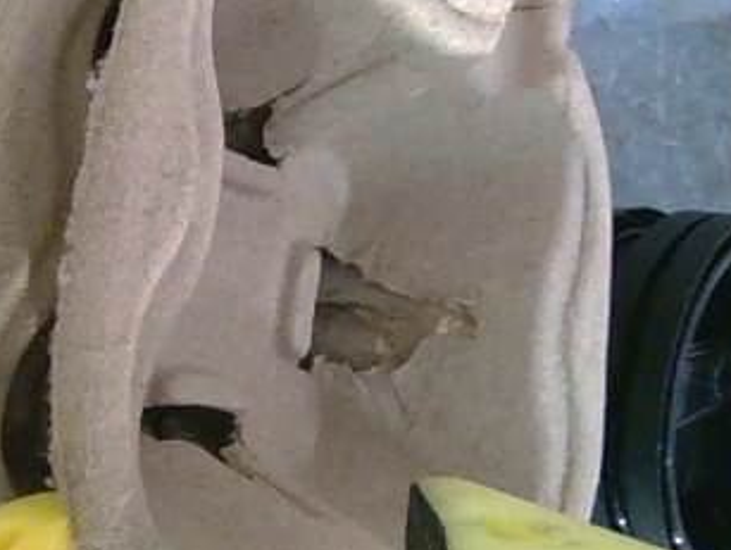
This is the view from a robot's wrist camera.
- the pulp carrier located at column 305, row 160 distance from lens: 14.9 centimeters
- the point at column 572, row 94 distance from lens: 14.9 centimeters
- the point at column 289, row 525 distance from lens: 11.6 centimeters
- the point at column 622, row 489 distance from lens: 21.4 centimeters
